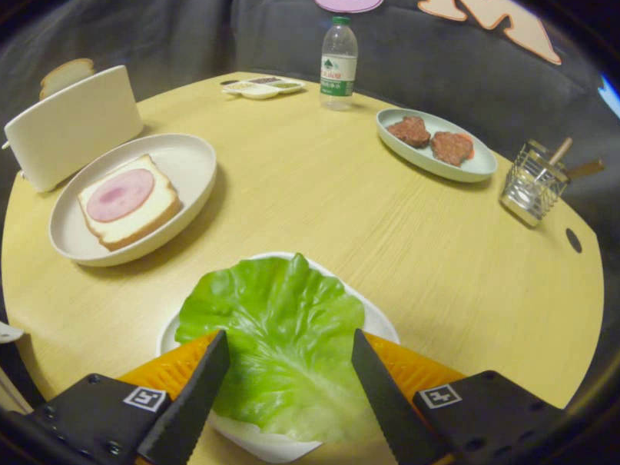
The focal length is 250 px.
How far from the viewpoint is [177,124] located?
1.259 feet

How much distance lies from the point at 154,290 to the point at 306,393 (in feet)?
0.499

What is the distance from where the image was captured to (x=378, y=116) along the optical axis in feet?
1.156

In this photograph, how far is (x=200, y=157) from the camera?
26.5cm

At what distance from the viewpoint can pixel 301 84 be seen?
0.509 meters

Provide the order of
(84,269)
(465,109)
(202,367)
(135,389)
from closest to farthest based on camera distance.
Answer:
(135,389) → (202,367) → (84,269) → (465,109)

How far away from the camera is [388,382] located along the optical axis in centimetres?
8.4

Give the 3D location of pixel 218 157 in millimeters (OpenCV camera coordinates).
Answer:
(-120, -116, 307)

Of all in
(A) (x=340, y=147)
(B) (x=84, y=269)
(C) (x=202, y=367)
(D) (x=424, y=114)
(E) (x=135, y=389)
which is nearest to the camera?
(E) (x=135, y=389)

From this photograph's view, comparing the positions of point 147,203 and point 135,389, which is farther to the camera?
point 147,203

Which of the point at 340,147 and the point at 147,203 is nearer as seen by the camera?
the point at 147,203

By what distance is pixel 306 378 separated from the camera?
124 millimetres

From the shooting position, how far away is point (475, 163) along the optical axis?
1.072 ft

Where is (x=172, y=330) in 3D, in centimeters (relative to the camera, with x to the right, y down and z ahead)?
(-9.8, 8.0, 14.8)

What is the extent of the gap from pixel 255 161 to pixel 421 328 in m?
0.278

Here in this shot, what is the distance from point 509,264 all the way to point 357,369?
226 mm

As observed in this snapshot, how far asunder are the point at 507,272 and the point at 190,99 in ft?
2.345

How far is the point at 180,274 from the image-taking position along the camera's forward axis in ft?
0.628

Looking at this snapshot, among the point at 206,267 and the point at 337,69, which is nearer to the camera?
the point at 206,267

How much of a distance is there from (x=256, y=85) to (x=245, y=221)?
0.471m

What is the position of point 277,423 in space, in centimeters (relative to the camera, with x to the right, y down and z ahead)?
(-1.6, 12.1, 10.0)

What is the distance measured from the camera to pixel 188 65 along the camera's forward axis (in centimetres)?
68.9

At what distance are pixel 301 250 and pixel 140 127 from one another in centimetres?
37.8
